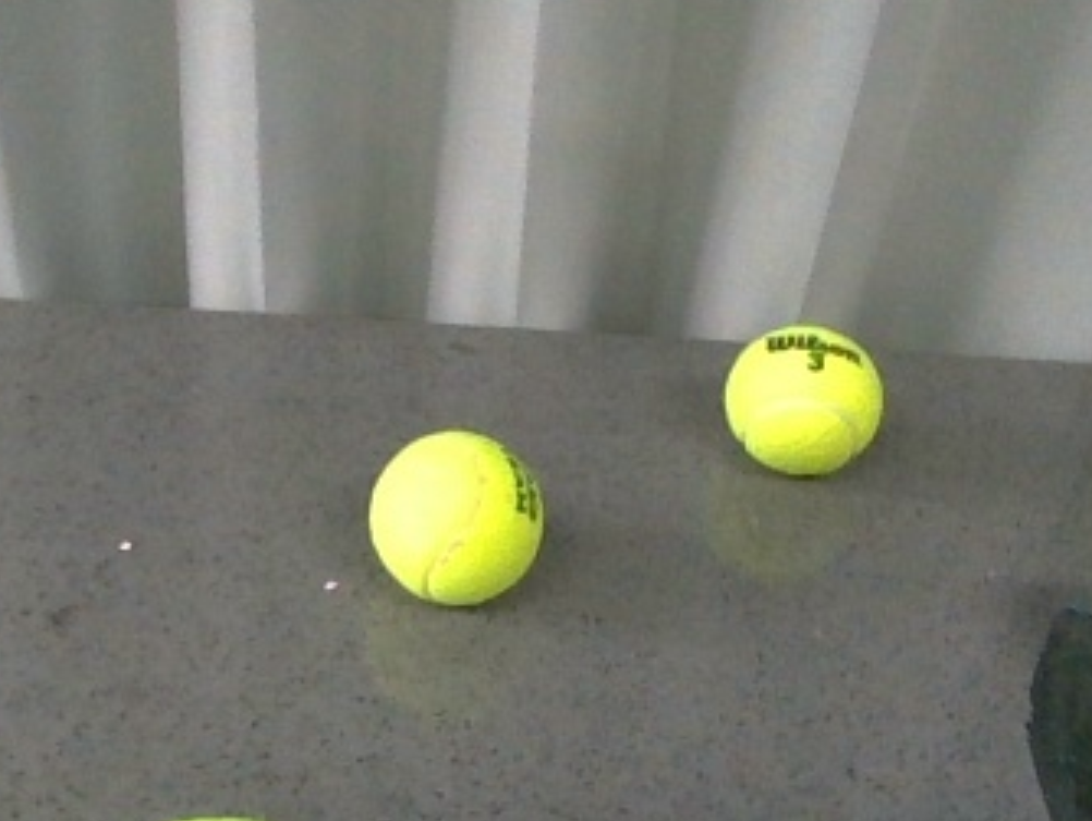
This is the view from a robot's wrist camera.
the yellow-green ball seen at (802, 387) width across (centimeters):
7
